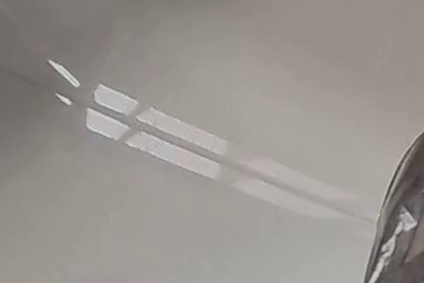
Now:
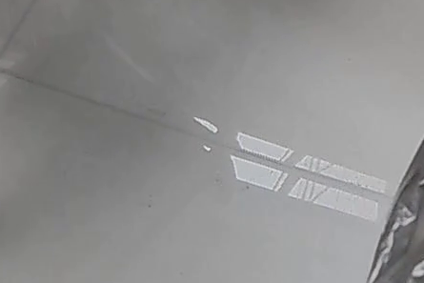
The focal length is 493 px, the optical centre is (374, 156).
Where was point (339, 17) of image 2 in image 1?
[231, 0]
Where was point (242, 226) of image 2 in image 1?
[128, 199]
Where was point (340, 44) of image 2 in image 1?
[230, 27]
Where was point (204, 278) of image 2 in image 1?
[91, 248]
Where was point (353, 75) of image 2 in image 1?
[238, 60]
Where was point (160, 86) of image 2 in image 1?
[54, 52]
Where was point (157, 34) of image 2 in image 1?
out of view
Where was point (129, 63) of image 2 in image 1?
[23, 24]
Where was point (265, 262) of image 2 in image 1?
[148, 234]
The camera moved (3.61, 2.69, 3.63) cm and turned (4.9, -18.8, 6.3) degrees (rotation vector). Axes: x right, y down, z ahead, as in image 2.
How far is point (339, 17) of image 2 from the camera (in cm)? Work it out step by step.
Same point in image 1: (231, 0)
Lens distortion: too large to triangulate
Estimated depth: about 44.0 cm
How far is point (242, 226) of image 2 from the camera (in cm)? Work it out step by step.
Same point in image 1: (128, 199)
Lens distortion: too large to triangulate
Estimated depth: about 34.3 cm
